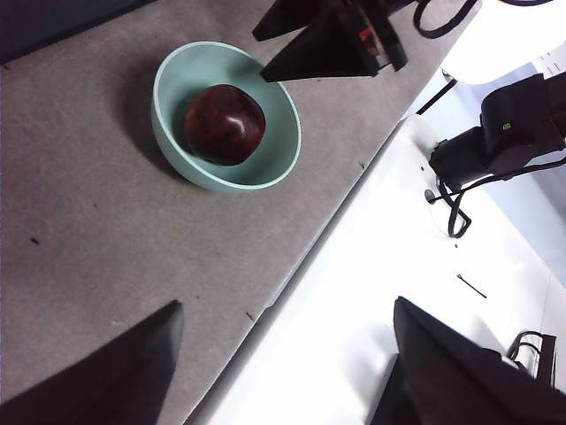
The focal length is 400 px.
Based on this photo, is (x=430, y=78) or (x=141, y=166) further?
(x=430, y=78)

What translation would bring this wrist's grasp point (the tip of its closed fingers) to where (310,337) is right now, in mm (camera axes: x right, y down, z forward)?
(17, 78, 224)

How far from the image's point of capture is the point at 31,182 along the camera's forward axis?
0.262 meters

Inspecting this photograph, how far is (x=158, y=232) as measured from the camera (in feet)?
0.983

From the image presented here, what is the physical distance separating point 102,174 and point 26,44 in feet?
0.339

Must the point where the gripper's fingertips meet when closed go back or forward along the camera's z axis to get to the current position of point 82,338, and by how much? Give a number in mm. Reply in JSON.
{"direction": "forward", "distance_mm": 130}

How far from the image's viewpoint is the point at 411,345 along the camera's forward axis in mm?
106

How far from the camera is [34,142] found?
270 millimetres

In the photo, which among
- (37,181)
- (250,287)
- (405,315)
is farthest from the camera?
(250,287)

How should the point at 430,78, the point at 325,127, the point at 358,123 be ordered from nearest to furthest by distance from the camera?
1. the point at 325,127
2. the point at 358,123
3. the point at 430,78

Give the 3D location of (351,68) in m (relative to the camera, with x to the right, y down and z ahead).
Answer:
(0.045, -0.104, 0.291)

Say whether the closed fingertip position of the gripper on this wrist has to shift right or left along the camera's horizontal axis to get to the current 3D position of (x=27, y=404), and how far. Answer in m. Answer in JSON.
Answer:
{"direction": "left", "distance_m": 0.048}

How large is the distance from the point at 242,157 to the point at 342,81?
0.221m

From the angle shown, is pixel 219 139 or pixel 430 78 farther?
pixel 430 78

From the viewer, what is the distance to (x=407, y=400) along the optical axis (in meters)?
0.376

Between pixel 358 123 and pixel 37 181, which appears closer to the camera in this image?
pixel 37 181

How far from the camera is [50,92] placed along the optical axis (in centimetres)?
28.5

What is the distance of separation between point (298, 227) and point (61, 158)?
19.8 centimetres

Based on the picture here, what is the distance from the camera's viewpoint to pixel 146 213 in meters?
0.299

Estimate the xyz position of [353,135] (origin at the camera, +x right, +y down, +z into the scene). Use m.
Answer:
(0.072, -0.089, 0.457)

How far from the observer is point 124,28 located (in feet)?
1.092

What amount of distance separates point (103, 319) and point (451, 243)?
1.319 feet

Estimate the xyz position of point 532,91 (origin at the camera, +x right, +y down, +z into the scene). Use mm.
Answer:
(240, -120, 398)

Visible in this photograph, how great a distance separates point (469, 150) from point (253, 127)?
293 mm

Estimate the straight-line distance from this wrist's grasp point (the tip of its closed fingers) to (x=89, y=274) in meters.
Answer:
0.195

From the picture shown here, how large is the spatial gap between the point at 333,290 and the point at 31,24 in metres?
0.320

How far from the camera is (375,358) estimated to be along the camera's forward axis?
1.250 feet
